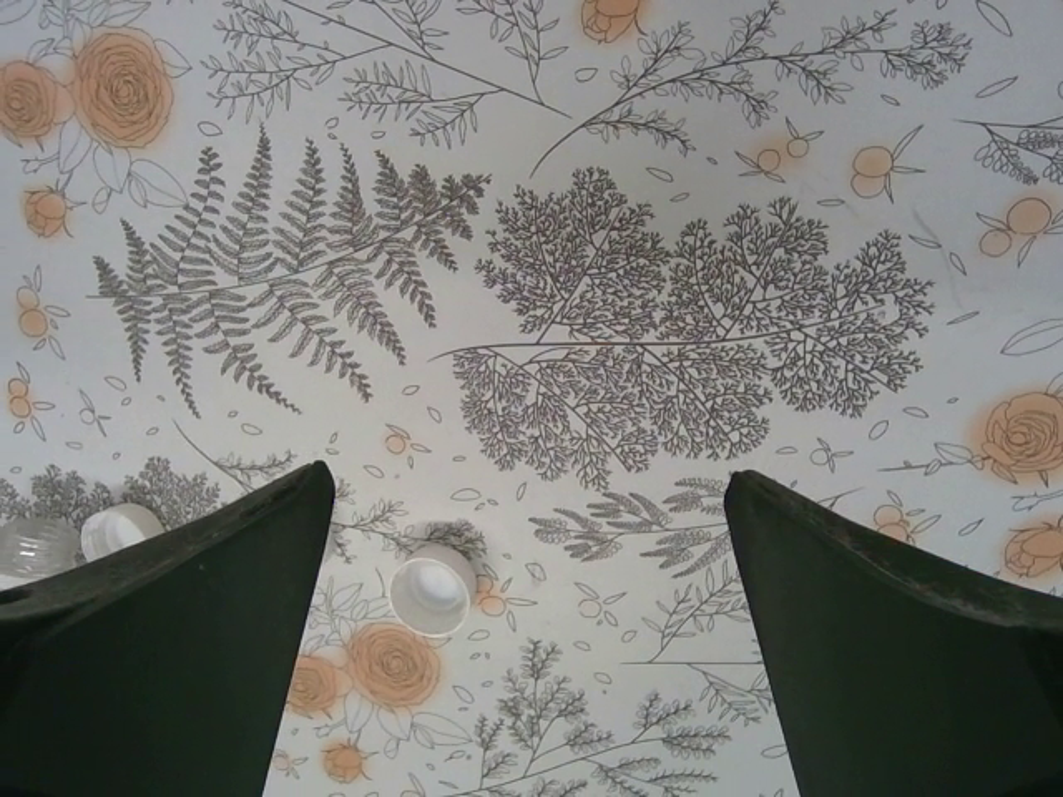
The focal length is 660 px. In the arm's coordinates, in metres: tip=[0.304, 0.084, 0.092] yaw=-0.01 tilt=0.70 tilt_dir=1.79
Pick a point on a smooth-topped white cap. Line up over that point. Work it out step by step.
Smooth-topped white cap: at (120, 527)
Spot straight below the gripper: (575, 408)
Error right in the picture ≈ -0.183 m
Error up in the picture ≈ -0.055 m
Picture right, in the arm's axes = (cos(yaw), sin(yaw)) = (cos(-0.01), sin(-0.01)) = (1.000, -0.010)
Picture up, in the arm's axes = (-sin(yaw), cos(yaw)) = (0.010, 1.000)
Move = error right × picture right + error up × picture up = -0.183 × (1.000, -0.010) + (-0.055) × (0.010, 1.000) = (-0.184, -0.053) m
Goal = tip + move = (0.304, 0.084) + (-0.184, -0.053) = (0.120, 0.031) m
Distance to move = √((-0.184)² + (-0.053)²) = 0.191 m
Lined up to begin with (within 0.02 m)? 0.191 ≥ 0.02, so no
